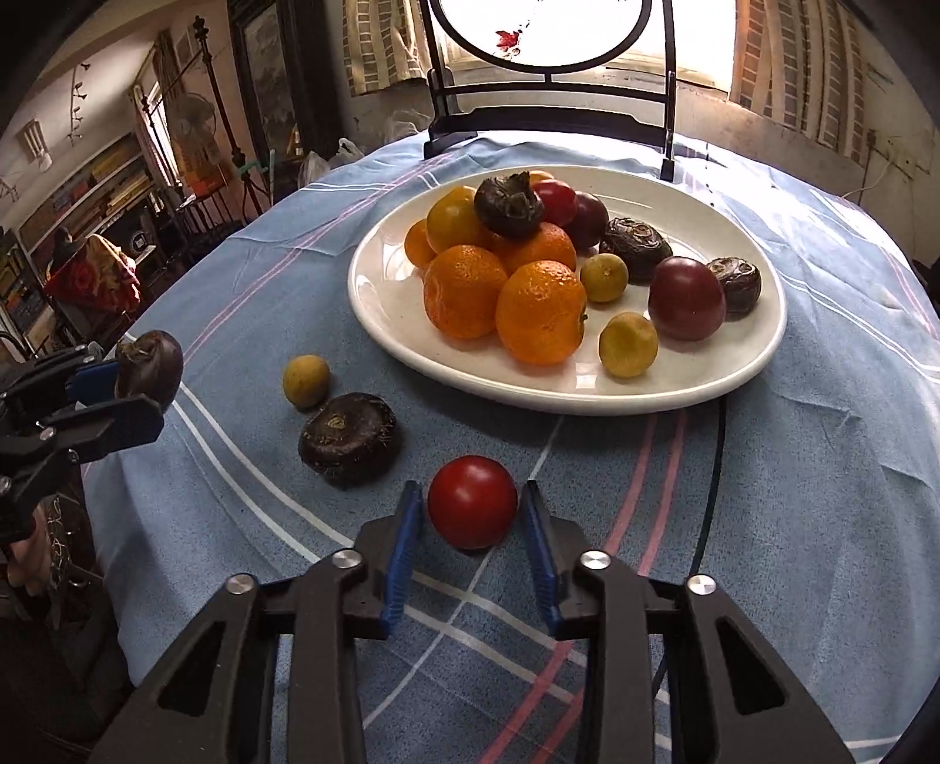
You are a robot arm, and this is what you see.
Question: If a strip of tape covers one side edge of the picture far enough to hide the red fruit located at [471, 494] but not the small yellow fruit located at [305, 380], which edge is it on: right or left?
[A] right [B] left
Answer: [A]

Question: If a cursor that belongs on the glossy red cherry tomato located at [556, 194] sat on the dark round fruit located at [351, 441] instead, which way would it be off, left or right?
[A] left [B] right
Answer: [A]

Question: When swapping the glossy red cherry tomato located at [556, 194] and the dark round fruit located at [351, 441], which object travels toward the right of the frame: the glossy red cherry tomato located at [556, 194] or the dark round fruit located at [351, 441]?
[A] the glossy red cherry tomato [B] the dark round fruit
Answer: [B]

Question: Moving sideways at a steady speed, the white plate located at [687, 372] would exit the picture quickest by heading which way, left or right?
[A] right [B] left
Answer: [A]

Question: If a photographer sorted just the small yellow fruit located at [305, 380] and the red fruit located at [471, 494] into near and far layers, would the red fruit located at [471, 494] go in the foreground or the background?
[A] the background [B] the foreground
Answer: [B]

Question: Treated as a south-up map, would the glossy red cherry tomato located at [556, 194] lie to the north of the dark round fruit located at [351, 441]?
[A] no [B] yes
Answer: [A]

